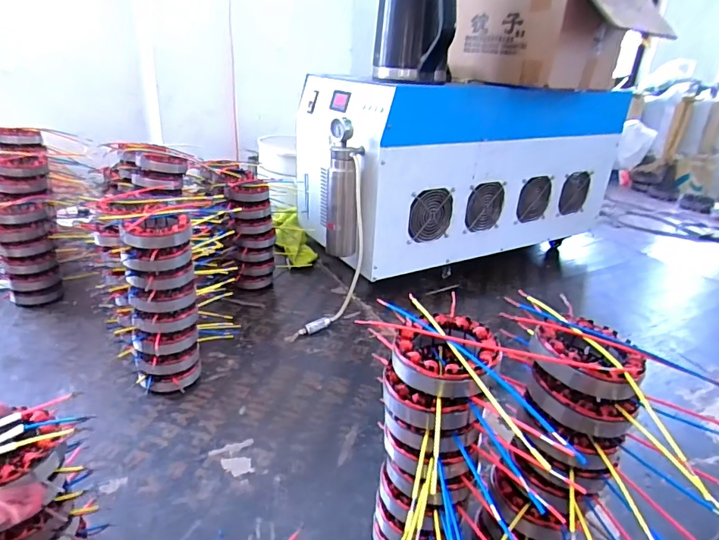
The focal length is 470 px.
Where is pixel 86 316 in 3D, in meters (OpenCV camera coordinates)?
(-0.508, 0.087, 0.871)

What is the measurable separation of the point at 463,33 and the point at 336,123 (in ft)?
1.262

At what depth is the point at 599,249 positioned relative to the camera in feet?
4.360

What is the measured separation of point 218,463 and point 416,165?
2.027 feet

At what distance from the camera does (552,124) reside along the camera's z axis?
1022mm

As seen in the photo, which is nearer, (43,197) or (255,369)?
(255,369)

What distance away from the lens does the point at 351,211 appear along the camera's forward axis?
35.97 inches

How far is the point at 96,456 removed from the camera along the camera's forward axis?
0.566 meters

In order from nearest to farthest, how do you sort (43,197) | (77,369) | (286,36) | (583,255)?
1. (77,369)
2. (43,197)
3. (583,255)
4. (286,36)

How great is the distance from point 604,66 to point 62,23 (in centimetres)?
187.8

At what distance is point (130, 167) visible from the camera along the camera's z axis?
2.762 ft

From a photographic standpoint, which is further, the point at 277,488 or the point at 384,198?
the point at 384,198

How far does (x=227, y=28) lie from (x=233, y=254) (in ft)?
2.846

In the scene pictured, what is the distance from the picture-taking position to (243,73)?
1636mm

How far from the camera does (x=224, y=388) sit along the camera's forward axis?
704 millimetres

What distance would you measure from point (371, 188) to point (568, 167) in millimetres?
545

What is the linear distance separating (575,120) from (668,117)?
5.595 ft

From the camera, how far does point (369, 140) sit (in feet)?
2.873

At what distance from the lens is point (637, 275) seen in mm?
1238

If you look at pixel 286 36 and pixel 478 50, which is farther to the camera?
pixel 286 36

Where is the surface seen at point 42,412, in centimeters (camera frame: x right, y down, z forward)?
(-27.9, 12.6, 41.2)

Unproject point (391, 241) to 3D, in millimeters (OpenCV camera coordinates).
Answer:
(65, -57, 944)

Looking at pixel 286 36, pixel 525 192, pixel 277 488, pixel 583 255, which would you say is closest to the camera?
pixel 277 488
